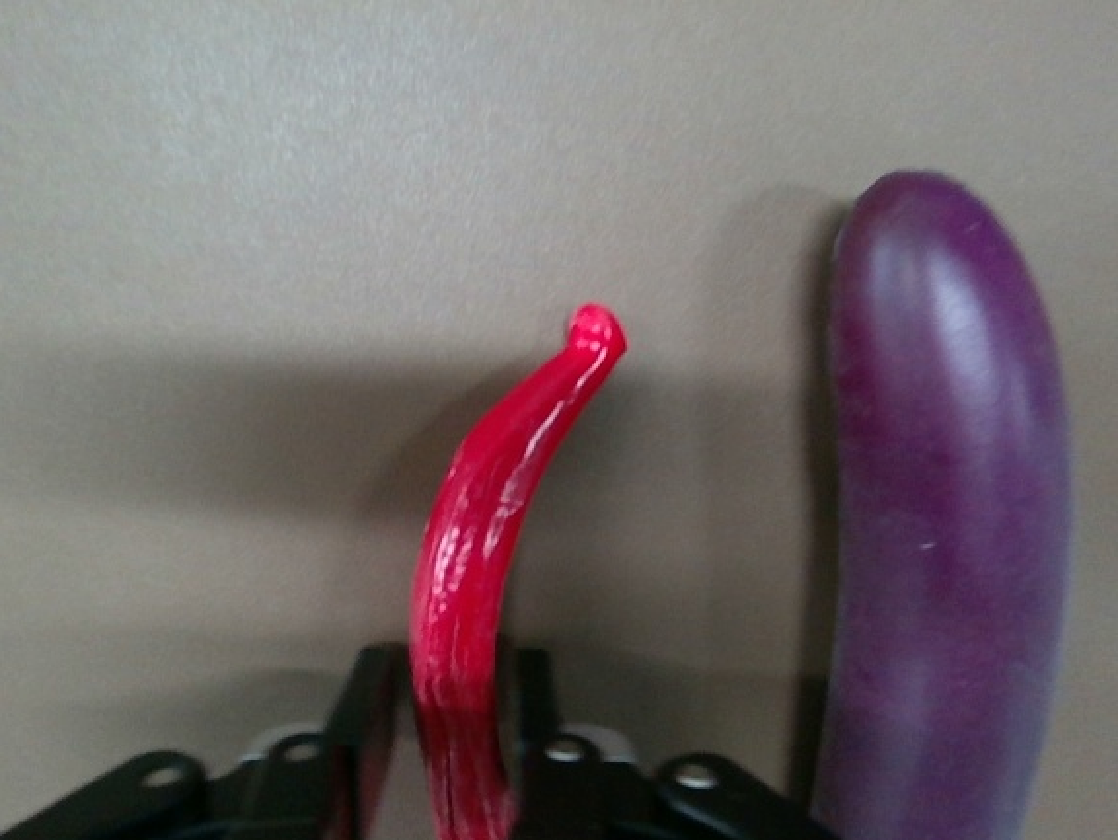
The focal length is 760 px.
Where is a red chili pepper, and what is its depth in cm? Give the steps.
Location: (491, 538)
Opposite edges: (435, 816), (543, 363)
Size in the image = sqrt((543 - 435)^2 + (816 - 363)^2) = 466 px
Real size ≈ 9.0 cm
Depth = focal length * real size / size in the image = 760 * 9.0 / 466 = 14.7 cm
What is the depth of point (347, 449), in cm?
14.7
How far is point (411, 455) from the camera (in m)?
0.15
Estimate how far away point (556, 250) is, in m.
0.15
